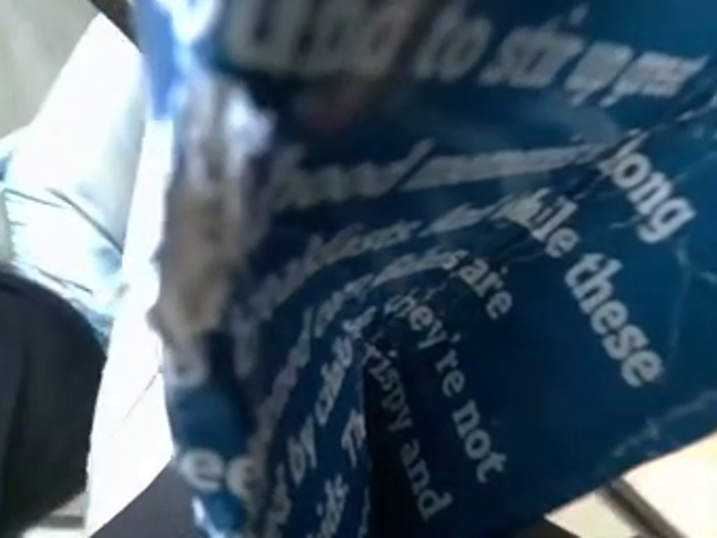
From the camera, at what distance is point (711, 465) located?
0.37 meters

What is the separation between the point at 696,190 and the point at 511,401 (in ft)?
0.10

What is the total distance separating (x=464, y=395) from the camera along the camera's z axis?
0.09 metres

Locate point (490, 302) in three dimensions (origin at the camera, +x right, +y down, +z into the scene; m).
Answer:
(0.016, 0.004, 0.090)

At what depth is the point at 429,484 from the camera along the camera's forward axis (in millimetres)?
72

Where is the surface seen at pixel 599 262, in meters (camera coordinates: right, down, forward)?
(0.028, -0.001, 0.086)

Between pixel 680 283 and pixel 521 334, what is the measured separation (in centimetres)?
1.8

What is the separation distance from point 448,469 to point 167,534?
39mm

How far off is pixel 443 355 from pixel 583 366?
1.6 centimetres

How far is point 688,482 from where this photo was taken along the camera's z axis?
379 mm

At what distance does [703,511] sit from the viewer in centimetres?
38.3

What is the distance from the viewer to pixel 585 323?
0.09m

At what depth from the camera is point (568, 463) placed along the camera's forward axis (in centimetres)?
8.1

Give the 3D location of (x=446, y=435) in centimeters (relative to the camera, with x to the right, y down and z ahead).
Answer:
(1.0, 2.1, 8.7)

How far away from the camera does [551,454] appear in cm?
8.2

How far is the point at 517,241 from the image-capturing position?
0.09 metres
